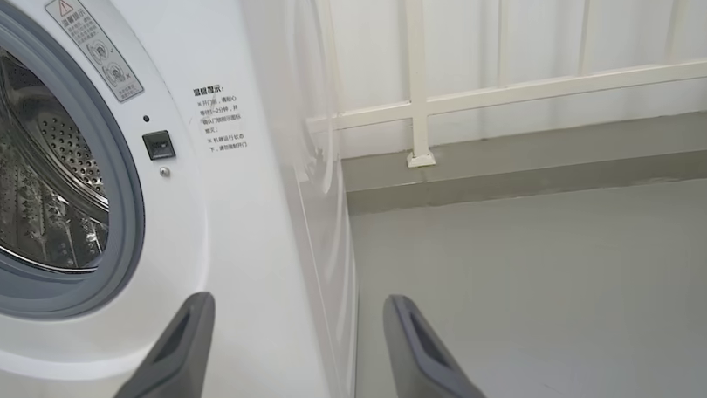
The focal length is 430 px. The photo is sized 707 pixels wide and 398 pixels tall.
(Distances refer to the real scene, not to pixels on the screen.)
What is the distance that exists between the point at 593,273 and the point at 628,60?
22.16 inches

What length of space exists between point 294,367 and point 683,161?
1.04 meters

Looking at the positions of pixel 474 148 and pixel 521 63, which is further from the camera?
pixel 474 148

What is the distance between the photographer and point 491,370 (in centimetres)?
64.9

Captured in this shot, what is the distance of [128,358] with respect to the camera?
17.04 inches

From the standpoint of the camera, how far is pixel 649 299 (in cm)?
73.4

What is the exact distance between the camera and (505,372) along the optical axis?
64.0 cm

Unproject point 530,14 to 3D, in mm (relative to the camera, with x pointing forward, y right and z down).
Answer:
(1038, 387, -408)

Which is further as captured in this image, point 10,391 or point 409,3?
point 409,3

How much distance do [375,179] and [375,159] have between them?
0.414 feet

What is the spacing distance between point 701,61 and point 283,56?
1119 millimetres

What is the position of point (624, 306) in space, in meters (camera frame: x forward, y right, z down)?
(0.731, 0.432, 0.175)

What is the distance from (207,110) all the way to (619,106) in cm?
121.8

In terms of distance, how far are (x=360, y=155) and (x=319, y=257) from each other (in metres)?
0.85

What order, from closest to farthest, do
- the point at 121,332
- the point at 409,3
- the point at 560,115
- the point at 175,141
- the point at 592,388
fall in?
the point at 175,141 < the point at 121,332 < the point at 592,388 < the point at 409,3 < the point at 560,115

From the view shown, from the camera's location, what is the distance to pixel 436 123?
124.3cm

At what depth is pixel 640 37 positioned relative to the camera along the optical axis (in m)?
1.06

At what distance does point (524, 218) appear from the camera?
1.01 meters

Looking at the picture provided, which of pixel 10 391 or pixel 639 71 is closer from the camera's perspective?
pixel 10 391

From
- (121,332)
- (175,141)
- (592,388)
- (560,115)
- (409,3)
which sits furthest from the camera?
(560,115)

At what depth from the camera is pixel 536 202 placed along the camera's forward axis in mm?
1065

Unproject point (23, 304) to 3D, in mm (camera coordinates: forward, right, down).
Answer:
(418, -371, 117)

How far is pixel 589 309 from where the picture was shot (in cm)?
73.3
